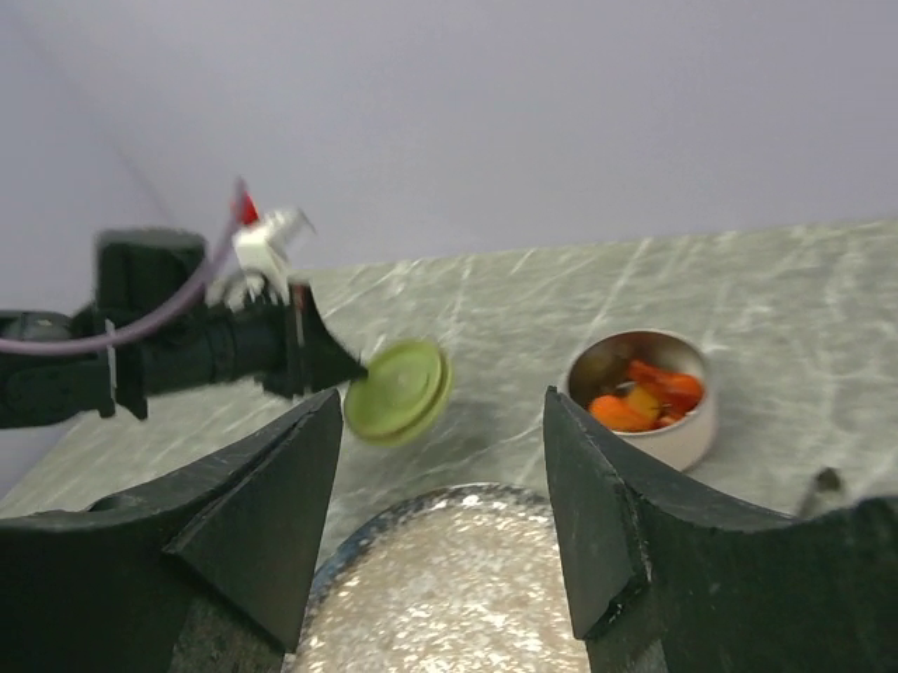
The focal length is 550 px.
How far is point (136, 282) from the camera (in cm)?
36.0
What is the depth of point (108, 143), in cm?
89.7
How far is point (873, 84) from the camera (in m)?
0.50
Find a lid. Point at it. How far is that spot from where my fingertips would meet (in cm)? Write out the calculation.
Where the fingertips would meet: at (439, 402), depth ≈ 14.9 cm
Lid: at (400, 398), depth ≈ 49.7 cm
Ahead = object depth - fingertip depth = 49.7 - 14.9 = 34.8 cm
Right of the fingertips ≈ -4.8 cm
Down from the fingertips ≈ 4.0 cm
Straight-line distance = √(ahead² + right² + down²) = √(34.8² + (-4.8)² + 4.0²) = 35.4 cm
